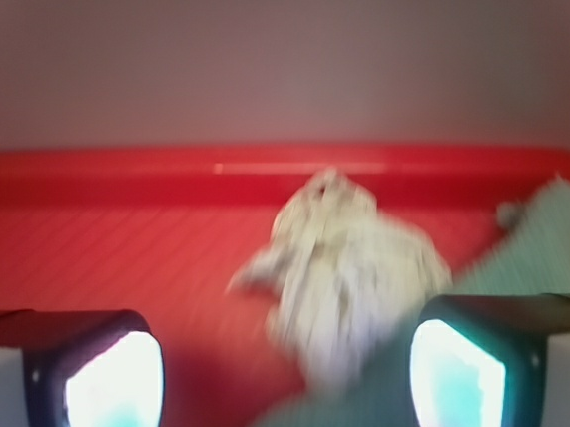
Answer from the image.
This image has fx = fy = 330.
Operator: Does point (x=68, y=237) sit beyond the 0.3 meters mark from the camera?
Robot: No
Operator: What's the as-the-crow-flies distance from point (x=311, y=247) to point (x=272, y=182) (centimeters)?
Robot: 4.5 centimeters
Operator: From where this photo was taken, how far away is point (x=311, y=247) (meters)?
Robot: 0.092 meters
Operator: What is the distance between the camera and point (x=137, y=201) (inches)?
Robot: 5.3 inches
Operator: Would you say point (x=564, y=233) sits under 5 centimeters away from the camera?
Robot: No
